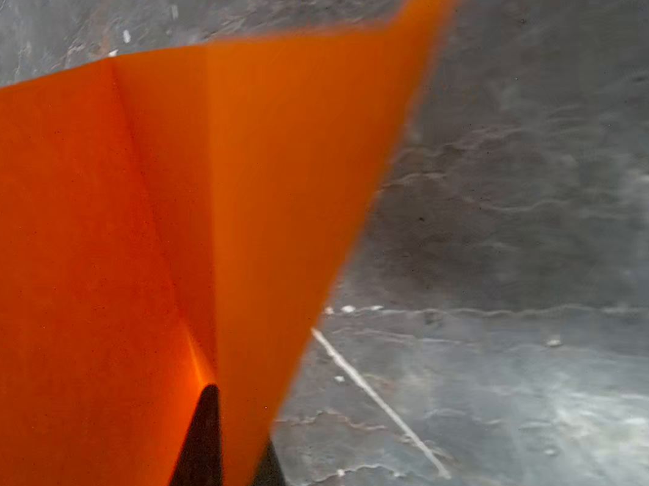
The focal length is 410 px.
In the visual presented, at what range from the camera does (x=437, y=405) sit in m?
0.137

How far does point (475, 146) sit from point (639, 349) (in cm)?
5.1

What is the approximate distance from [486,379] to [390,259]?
0.120 feet

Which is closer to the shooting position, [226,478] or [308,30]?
[226,478]

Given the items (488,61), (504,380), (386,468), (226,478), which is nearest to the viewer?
(226,478)

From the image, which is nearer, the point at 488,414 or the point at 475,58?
the point at 475,58

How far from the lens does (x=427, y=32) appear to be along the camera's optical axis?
106 mm

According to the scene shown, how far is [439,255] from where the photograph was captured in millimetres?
123

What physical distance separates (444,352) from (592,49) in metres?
0.078

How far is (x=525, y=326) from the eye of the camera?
11.8cm

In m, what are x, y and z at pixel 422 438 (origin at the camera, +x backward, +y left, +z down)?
(-0.142, -0.026, 0.053)

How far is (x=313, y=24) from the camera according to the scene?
118 mm

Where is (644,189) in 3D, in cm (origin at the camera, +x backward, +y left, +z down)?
(-9.9, -6.2, -1.1)

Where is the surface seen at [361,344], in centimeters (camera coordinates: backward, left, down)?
(-14.3, -1.0, 2.9)

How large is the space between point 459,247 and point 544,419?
0.141ft

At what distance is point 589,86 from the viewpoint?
0.318ft

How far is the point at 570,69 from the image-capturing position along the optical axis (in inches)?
3.83

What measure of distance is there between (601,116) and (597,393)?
0.192 feet

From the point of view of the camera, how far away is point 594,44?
0.094m

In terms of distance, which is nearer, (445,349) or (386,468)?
(445,349)

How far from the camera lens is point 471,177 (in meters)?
0.113

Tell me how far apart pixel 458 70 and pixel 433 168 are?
0.024 m

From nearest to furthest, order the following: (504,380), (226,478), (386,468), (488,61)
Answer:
(226,478)
(488,61)
(504,380)
(386,468)
